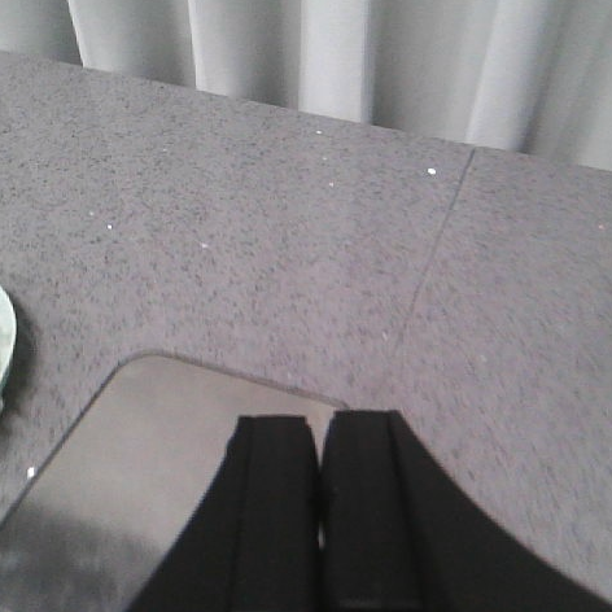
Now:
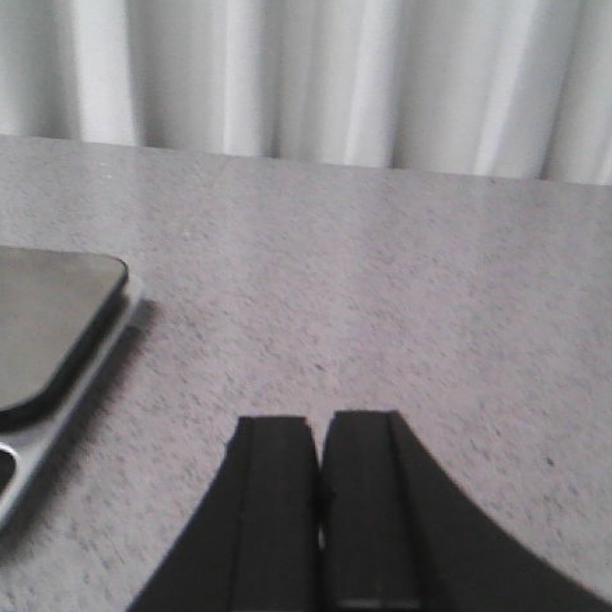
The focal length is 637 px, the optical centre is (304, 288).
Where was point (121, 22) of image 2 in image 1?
out of view
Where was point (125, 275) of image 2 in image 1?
hidden
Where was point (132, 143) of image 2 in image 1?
[357, 119]
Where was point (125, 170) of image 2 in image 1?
[349, 172]
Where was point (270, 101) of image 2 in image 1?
[539, 84]
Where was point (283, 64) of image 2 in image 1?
[567, 33]
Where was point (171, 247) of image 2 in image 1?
[404, 332]
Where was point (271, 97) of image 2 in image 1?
[542, 78]
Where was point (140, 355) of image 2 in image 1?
hidden
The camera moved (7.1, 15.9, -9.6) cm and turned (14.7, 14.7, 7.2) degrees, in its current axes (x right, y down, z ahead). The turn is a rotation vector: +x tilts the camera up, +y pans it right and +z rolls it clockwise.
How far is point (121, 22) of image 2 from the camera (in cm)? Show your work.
In image 1: out of view, so can't triangulate
Depth by eye ≈ 62.8 cm
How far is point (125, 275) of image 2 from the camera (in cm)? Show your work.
In image 1: hidden, so can't triangulate
Depth by eye ≈ 36.6 cm
